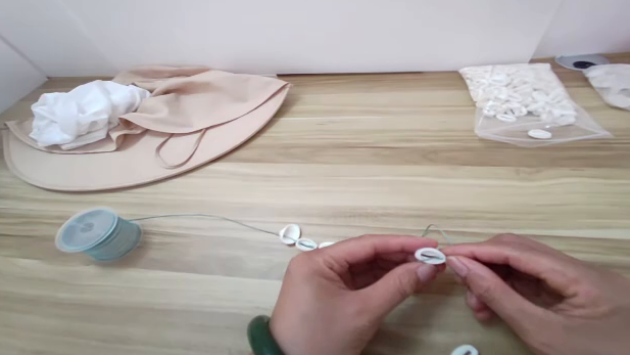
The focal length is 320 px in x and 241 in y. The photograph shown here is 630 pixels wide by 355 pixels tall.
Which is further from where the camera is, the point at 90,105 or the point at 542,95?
the point at 90,105

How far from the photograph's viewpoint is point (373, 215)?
30.4cm

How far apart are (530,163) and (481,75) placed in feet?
0.51

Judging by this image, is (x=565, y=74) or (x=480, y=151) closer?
(x=480, y=151)

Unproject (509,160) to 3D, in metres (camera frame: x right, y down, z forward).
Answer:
(0.191, -0.024, 0.320)

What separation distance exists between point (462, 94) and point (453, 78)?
4.3 centimetres

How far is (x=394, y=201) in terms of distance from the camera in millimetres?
310

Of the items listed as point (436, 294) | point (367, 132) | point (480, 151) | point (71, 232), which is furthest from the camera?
point (367, 132)

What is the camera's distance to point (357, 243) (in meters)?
0.23

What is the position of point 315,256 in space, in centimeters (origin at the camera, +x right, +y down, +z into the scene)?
(0.0, 6.1, 21.8)

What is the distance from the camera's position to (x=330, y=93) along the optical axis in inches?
16.18

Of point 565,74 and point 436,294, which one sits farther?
point 565,74

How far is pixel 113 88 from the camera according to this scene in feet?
1.35

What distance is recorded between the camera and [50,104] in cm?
37.5

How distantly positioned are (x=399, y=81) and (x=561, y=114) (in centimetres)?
18.7

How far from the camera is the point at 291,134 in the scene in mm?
378

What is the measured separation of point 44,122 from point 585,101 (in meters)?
0.67

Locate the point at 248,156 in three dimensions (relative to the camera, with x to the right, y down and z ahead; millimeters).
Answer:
(-76, -33, 366)

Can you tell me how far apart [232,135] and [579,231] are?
350 millimetres

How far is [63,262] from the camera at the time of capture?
12.69 inches

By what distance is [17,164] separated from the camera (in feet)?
1.35

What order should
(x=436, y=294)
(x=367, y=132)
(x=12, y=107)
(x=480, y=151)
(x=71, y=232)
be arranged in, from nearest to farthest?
(x=436, y=294) < (x=71, y=232) < (x=480, y=151) < (x=367, y=132) < (x=12, y=107)

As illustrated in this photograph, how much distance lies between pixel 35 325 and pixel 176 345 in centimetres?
12.2
